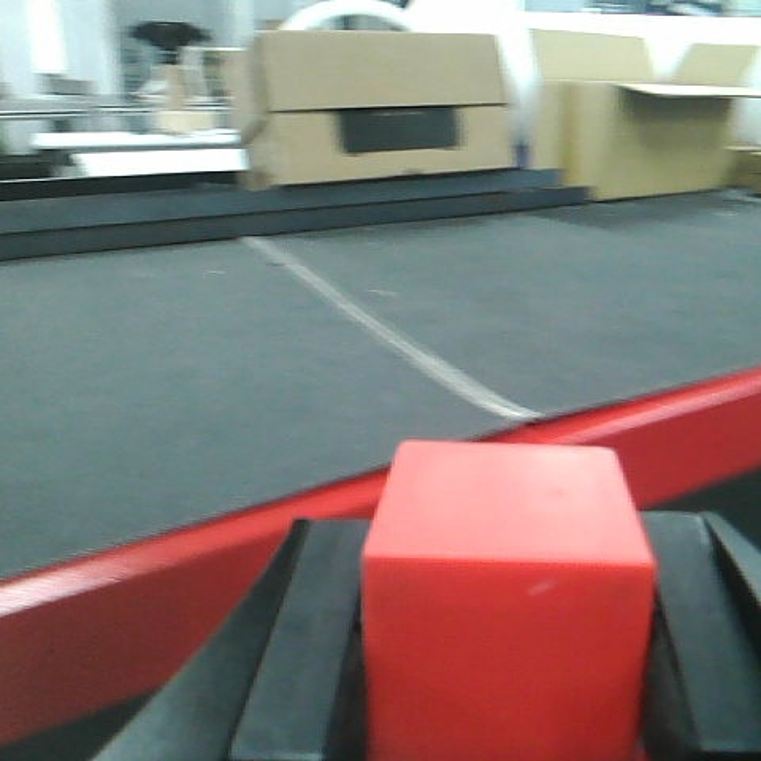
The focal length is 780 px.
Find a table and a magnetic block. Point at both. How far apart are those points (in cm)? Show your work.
Table: pixel (749, 405), depth ≈ 77.8 cm
Magnetic block: pixel (509, 612), depth ≈ 9.1 cm
Difference in the image plane ≈ 25.1 cm
Depth difference = 77.8 - 9.1 = 68.7 cm
Straight-line distance = sqrt(difference in the image plane^2 + depth difference^2) = sqrt(25.1^2 + 68.7^2) = 73.1 cm
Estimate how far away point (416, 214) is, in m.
1.81
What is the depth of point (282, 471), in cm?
61.4
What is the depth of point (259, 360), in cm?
84.4
